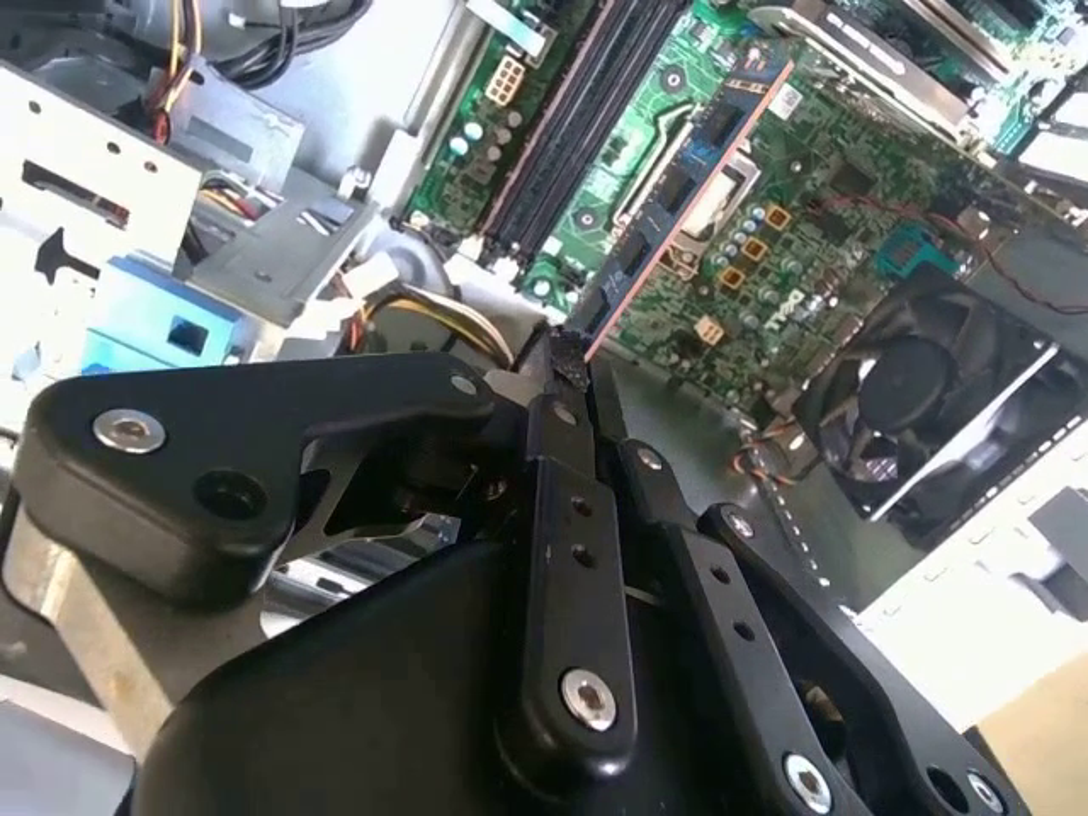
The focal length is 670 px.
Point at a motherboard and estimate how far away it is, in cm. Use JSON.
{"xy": [731, 262], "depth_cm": 35.6}
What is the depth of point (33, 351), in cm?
21.7
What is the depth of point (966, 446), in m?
0.249
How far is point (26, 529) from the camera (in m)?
0.067
